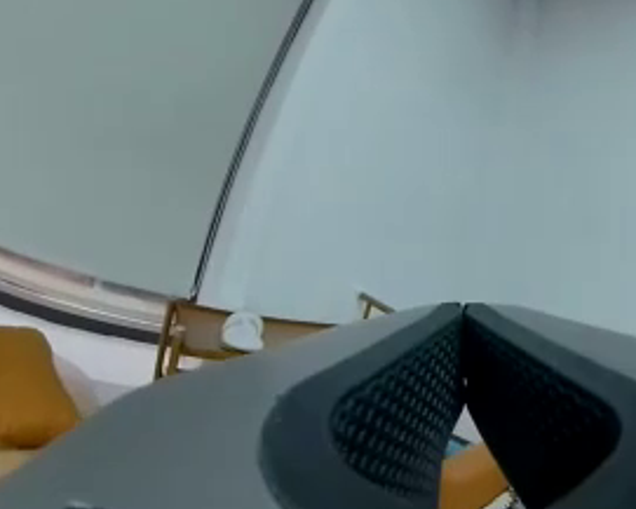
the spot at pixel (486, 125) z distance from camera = 1.56 m
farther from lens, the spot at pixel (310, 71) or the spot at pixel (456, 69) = the spot at pixel (456, 69)
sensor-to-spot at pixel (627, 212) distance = 1.01 m
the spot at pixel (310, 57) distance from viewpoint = 1.12 m
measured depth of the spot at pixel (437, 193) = 1.51 m
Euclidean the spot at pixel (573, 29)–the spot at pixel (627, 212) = 1.03 m
